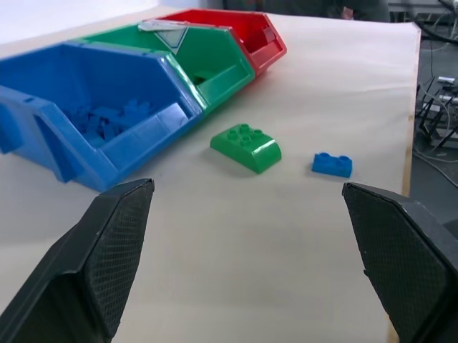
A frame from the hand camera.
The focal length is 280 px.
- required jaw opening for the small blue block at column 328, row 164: 16 mm
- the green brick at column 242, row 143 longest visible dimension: 57 mm
